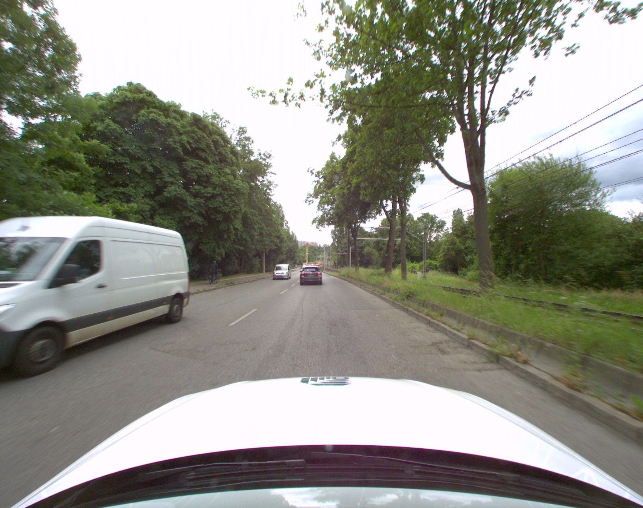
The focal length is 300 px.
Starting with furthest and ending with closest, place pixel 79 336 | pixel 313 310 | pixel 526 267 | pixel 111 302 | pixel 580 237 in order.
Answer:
pixel 526 267 → pixel 580 237 → pixel 313 310 → pixel 111 302 → pixel 79 336

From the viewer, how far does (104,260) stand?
576 cm

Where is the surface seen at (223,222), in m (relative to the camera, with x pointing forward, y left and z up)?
(25.73, 8.40, 2.71)

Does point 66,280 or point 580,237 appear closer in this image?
point 66,280

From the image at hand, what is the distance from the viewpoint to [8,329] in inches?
166

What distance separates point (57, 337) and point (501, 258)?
36.1 metres

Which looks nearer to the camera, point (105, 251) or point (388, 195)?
point (105, 251)

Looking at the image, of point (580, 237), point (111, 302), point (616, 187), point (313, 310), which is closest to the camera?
point (111, 302)

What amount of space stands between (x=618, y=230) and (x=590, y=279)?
10.7 feet

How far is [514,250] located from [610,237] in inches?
297

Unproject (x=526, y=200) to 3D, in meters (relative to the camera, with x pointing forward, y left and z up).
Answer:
(21.50, -14.71, 3.73)

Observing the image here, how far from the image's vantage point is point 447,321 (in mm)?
6789

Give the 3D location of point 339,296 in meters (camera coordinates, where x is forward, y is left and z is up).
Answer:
(14.75, -0.90, -2.08)

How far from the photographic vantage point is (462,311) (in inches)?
249

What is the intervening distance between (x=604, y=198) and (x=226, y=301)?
25.4 metres

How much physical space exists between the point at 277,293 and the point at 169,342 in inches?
420

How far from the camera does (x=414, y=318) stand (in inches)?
326

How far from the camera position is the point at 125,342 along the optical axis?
5966 mm

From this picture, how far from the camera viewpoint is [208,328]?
7310 mm

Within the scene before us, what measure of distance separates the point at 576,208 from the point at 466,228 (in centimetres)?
2020

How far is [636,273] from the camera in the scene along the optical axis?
16.9 metres

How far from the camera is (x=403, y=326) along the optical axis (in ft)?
23.7
